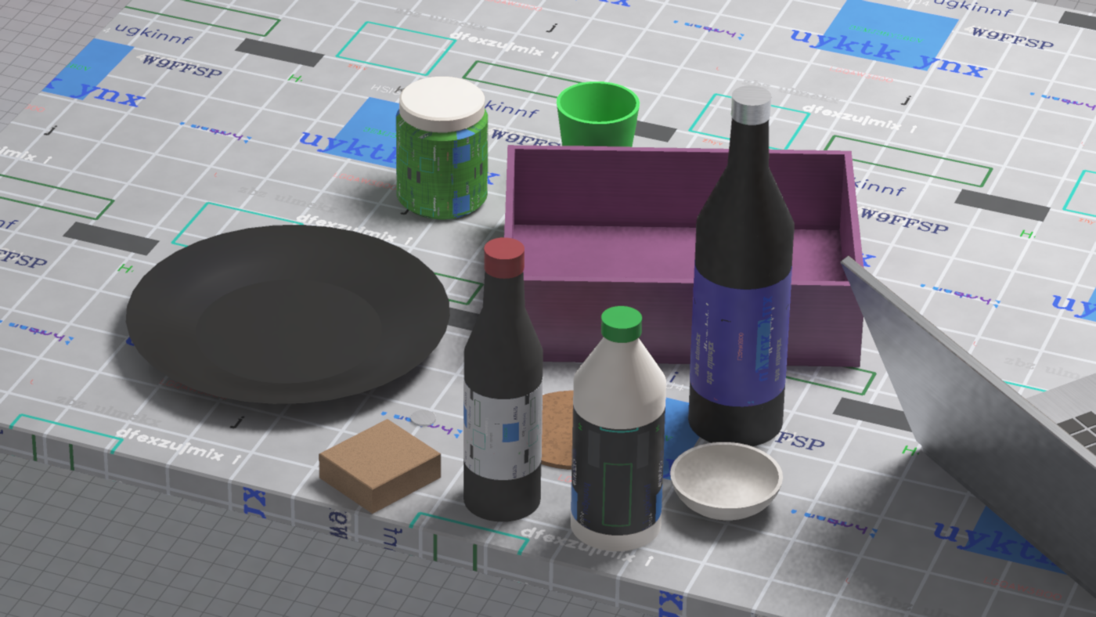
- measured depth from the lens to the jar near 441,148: 3.3 m.
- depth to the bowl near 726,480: 3.1 m.
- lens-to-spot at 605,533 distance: 3.0 m.
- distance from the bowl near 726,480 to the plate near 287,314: 0.4 m.
